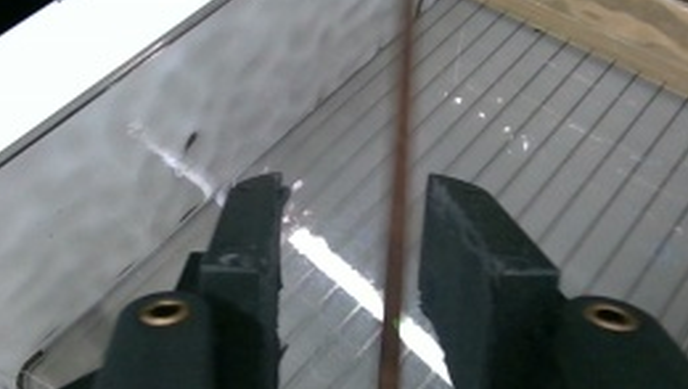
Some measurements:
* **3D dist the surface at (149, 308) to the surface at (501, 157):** 173mm
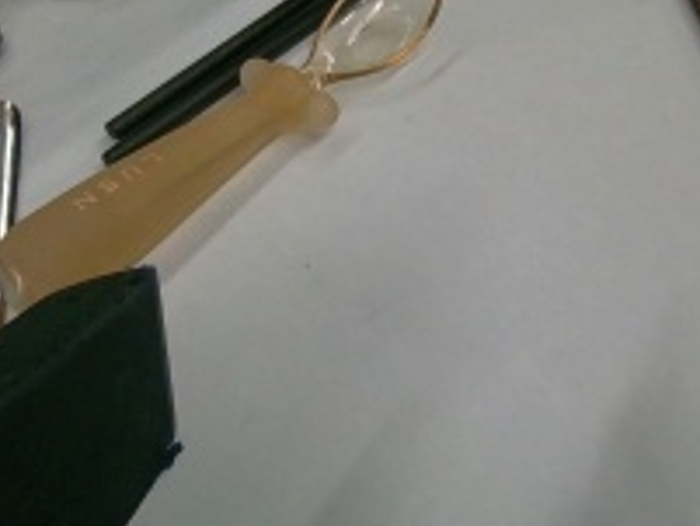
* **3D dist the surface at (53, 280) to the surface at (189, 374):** 29mm
